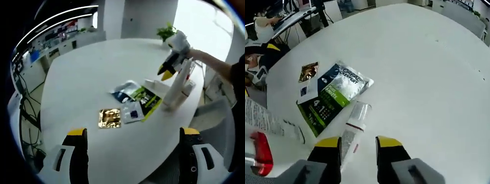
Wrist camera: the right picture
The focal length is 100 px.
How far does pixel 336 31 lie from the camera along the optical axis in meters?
0.380

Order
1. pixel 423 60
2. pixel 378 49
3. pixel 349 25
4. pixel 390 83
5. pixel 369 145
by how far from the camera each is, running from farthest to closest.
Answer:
1. pixel 349 25
2. pixel 378 49
3. pixel 423 60
4. pixel 390 83
5. pixel 369 145

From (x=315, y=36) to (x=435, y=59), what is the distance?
50.2cm

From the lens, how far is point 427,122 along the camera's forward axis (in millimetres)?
154

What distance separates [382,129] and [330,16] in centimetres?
208.8

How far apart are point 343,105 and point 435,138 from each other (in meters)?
0.178

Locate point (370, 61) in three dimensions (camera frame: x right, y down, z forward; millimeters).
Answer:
(8, -75, 246)

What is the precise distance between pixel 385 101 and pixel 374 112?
28mm

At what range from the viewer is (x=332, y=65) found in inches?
10.12

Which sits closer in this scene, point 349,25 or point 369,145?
point 369,145

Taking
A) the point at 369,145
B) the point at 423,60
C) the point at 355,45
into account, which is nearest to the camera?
the point at 369,145

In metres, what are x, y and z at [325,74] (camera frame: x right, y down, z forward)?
(-0.105, -0.044, 0.241)

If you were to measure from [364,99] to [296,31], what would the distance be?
177.9 cm

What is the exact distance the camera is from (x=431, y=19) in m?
0.389

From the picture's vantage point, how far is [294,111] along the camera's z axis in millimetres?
197

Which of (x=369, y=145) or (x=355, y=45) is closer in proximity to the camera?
(x=369, y=145)

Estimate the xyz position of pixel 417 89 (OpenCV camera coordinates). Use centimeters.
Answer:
(9.9, -0.5, 19.0)

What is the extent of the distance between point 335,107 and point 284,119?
14.9 cm

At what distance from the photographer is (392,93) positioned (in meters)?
0.193

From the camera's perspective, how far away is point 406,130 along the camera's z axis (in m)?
0.154

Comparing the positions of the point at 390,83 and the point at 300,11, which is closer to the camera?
the point at 390,83

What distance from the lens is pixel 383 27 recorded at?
0.340 m

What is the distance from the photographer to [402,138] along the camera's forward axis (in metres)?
0.148
